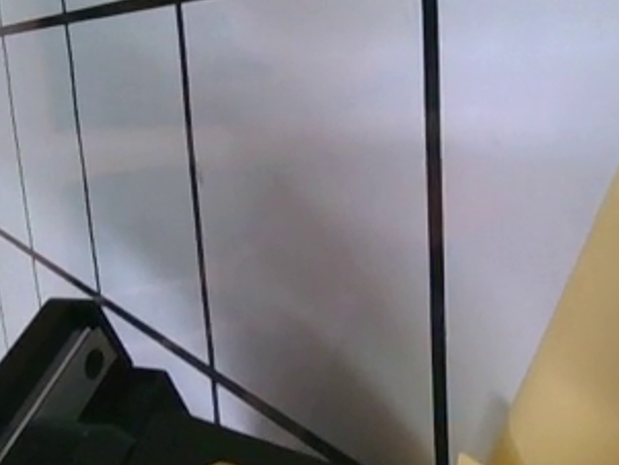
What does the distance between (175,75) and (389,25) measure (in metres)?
0.096

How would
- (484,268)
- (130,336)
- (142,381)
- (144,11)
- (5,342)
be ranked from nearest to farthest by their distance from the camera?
(484,268) → (142,381) → (144,11) → (130,336) → (5,342)

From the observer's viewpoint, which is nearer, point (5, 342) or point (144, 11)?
point (144, 11)

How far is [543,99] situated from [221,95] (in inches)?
4.07

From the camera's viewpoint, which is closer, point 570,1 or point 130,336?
point 570,1

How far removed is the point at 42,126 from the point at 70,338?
0.636 feet

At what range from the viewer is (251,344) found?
204mm

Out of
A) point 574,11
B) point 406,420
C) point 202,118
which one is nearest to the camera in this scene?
point 574,11

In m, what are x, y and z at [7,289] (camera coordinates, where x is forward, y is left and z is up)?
(0.467, 0.162, -0.031)

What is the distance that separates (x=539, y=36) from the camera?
0.108 meters

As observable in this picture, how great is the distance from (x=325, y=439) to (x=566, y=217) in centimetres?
9.1

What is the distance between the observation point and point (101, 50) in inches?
10.49

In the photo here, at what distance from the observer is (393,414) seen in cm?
15.4

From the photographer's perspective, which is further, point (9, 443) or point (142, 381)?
point (142, 381)

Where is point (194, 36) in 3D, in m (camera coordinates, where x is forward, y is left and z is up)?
(0.205, 0.027, 0.048)

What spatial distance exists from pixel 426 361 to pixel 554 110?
0.054 meters

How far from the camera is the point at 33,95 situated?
13.74 inches

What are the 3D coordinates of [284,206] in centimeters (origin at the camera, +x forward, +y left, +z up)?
(17.8, 0.5, 0.5)

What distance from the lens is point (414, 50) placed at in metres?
0.132

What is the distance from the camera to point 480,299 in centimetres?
12.7

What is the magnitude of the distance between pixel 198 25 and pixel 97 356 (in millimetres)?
82

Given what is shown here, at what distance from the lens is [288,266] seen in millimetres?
182

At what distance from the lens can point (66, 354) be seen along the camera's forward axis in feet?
0.551
